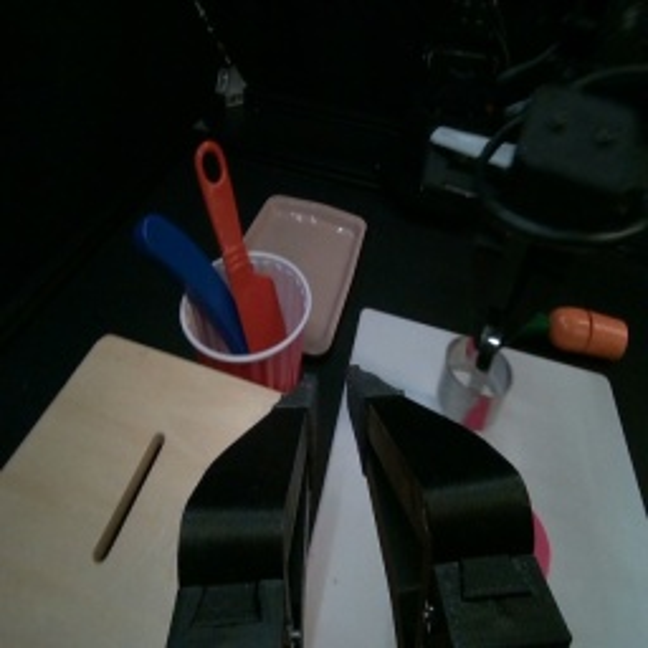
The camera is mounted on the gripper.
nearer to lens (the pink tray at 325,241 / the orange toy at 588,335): orange toy
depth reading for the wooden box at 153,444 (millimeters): 222
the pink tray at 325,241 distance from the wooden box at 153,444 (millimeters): 344
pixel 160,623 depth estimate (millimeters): 173
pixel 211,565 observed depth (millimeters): 69
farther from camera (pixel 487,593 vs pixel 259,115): pixel 259,115
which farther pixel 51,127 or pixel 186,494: pixel 51,127
